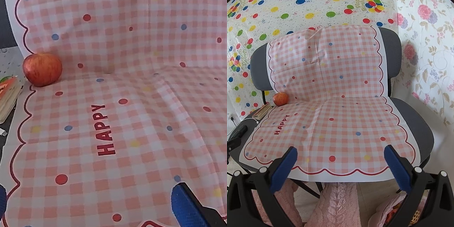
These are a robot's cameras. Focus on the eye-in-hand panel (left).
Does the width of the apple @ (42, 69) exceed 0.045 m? yes
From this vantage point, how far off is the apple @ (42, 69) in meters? around 0.41 m
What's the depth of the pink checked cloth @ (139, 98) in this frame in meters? around 0.36 m
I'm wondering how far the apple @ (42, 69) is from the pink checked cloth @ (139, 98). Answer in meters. around 0.19 m
